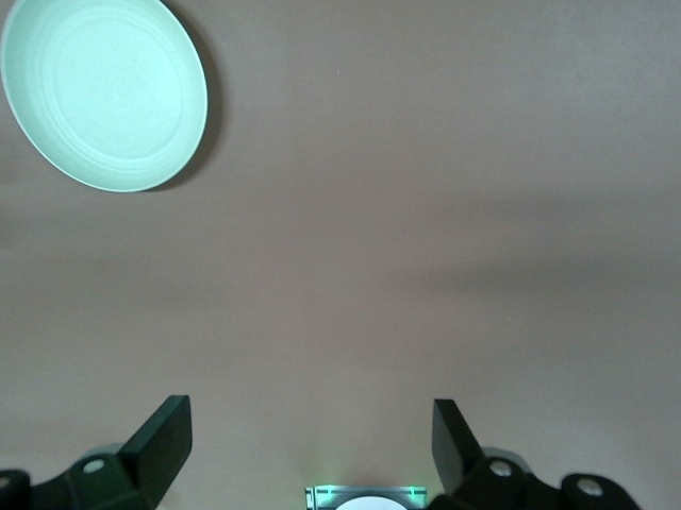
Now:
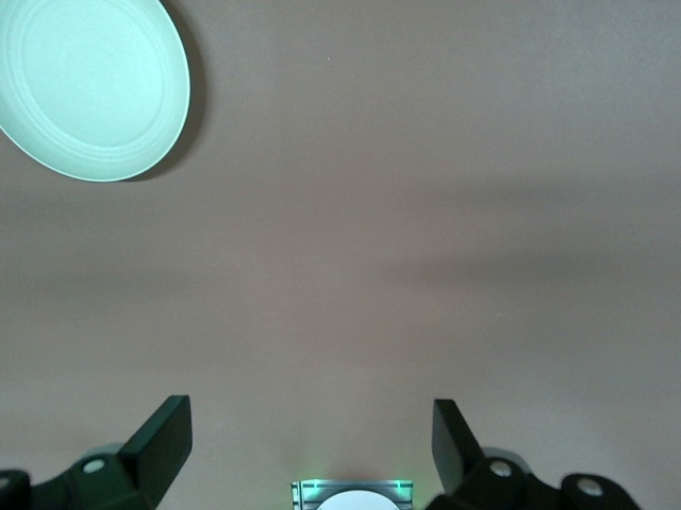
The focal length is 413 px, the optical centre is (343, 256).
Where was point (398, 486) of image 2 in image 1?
[412, 492]
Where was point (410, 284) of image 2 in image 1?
[420, 289]
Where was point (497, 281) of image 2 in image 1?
[507, 285]
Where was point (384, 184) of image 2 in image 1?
[394, 191]
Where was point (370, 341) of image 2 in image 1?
[382, 346]
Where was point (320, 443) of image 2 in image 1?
[334, 448]
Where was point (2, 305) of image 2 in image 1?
[30, 311]
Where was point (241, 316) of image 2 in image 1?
[255, 321]
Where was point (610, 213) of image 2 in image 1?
[618, 216]
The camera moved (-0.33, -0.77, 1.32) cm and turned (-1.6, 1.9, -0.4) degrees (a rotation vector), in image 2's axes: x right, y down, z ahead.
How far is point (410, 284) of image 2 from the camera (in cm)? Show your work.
In image 1: (420, 289)
Lens distortion: small
Without the rotation = (420, 289) rotated by (1.6, -1.9, 0.4) degrees = (406, 278)
Parallax in y = 278 - 284 = -6 px, too small to triangulate
Depth by eye ≈ 53.0 cm
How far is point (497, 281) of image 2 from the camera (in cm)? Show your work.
In image 1: (507, 285)
Lens distortion: small
Without the rotation = (507, 285) rotated by (1.6, -1.9, 0.4) degrees = (491, 274)
Parallax in y = 274 - 281 = -7 px, too small to triangulate
Depth by eye ≈ 52.7 cm
